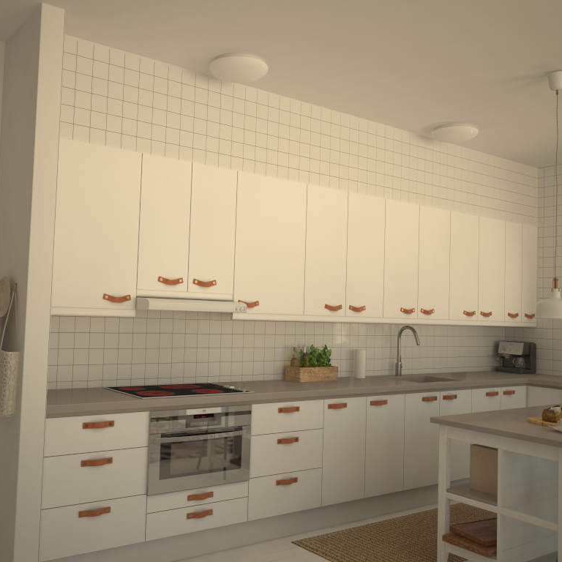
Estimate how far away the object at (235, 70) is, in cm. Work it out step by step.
Endpoints: (209, 65), (268, 70)
True size ≈ 35.2 cm
Size in the image = √((268 − 209)² + (70 − 65)²) = 59 px
Focal length ≈ 650 px
Depth = focal length × true size / size in the image = 650 × 35.2 / 59 = 387.8 cm
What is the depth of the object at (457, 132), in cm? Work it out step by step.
Endpoints: (430, 134), (477, 134)
True size ≈ 36.8 cm
Size in the image = 477 − 430 = 47 px
Depth = focal length × true size / size in the image = 650 × 36.8 / 47 = 508.9 cm
